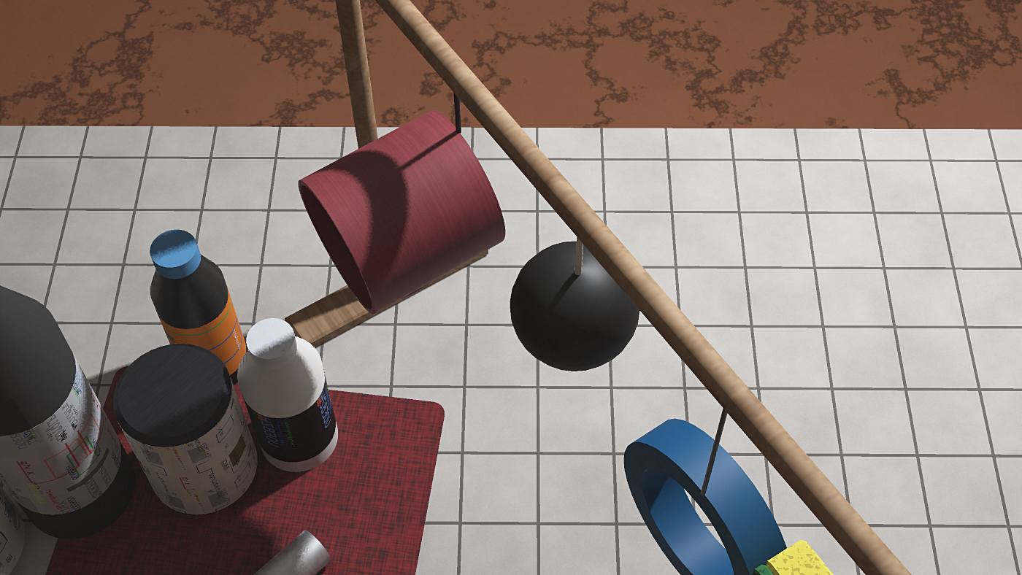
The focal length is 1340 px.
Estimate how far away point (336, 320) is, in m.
0.986
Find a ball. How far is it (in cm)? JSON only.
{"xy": [571, 310], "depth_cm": 65.4}
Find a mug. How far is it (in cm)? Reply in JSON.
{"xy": [403, 210], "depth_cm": 69.4}
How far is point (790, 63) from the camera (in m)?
2.142
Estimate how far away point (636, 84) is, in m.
2.118
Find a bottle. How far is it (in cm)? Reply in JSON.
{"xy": [194, 299], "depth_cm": 87.7}
